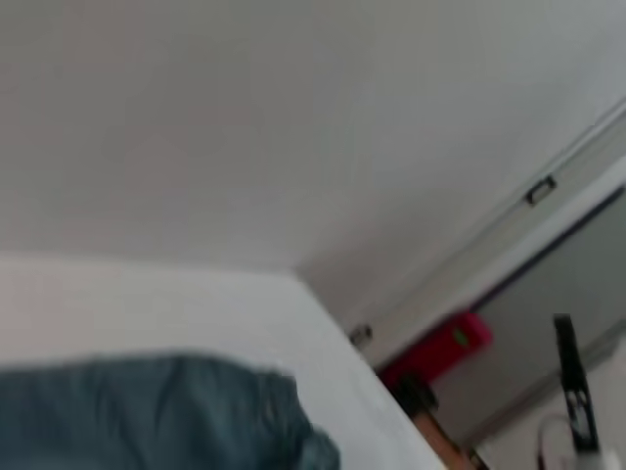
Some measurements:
the shorts seen at column 146, row 410 range from camera: 46.9 centimetres
depth separation the spot at column 19, row 269 to the spot at column 391, row 158: 31.8 centimetres
the spot at column 386, row 240 distance from lens: 103.0 centimetres
camera depth of the spot at column 477, row 243: 139.2 centimetres
the spot at column 396, row 68 vs the spot at column 434, row 210 farther: The spot at column 434, row 210
distance from the spot at column 396, row 68 to the shorts seen at column 146, row 410: 43.1 centimetres
lens-to-spot at column 45, row 217 distance: 50.3 centimetres
